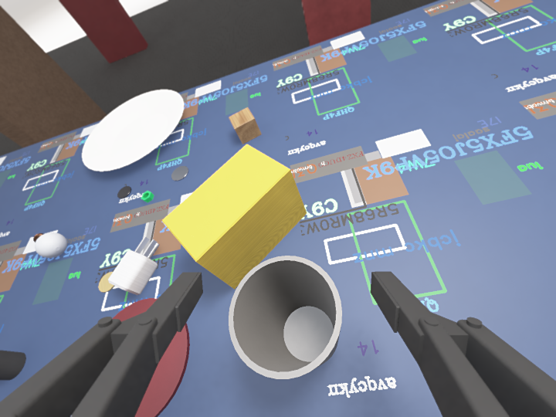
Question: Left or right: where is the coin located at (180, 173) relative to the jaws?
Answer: left

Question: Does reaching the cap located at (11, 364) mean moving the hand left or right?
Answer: left

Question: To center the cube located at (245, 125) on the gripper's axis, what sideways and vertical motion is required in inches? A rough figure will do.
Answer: left by 2, then up by 4

